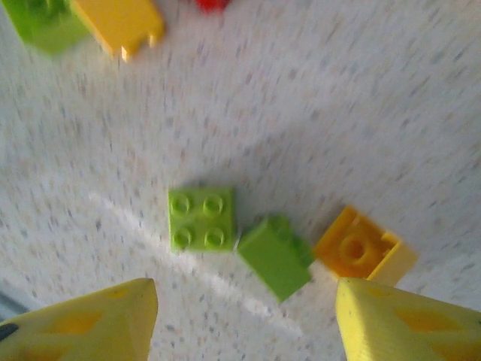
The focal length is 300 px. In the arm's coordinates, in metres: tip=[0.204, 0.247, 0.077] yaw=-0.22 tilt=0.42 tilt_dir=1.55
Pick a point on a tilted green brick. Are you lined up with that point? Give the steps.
Tilted green brick: at (276, 256)
Spot straight below the gripper: (253, 255)
Gap right in the picture ~ 0.010 m
Gap up in the picture ~ 0.000 m
Picture right, in the arm's axes = (cos(yaw), sin(yaw)) = (cos(-0.22), sin(-0.22)) = (0.976, -0.218)
Picture up, in the arm's axes = (-sin(yaw), cos(yaw)) = (0.218, 0.976)
Move = gap right * picture right + gap up * picture up = 0.010 * (0.976, -0.218) + 0.000 * (0.218, 0.976) = (0.010, -0.002) m
Target = tip + move = (0.204, 0.247) + (0.010, -0.002) = (0.214, 0.245) m
Length of the move = sqrt(0.010**2 + (-0.002)**2) = 0.010 m
Lined up (within 0.02 m)? 0.010 < 0.02, so yes
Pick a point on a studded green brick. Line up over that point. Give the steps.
Studded green brick: at (201, 219)
Spot straight below the gripper: (253, 255)
Gap right in the picture ~ -0.026 m
Gap up in the picture ~ 0.016 m
Picture right, in the arm's axes = (cos(yaw), sin(yaw)) = (cos(-0.22), sin(-0.22)) = (0.976, -0.218)
Picture up, in the arm's axes = (-sin(yaw), cos(yaw)) = (0.218, 0.976)
Move = gap right * picture right + gap up * picture up = -0.026 * (0.976, -0.218) + 0.016 * (0.218, 0.976) = (-0.022, 0.021) m
Target = tip + move = (0.204, 0.247) + (-0.022, 0.021) = (0.182, 0.268) m
Length of the move = sqrt((-0.022)**2 + 0.021**2) = 0.030 m
Lined up to begin with (within 0.02 m)? 0.030 >= 0.02, so no
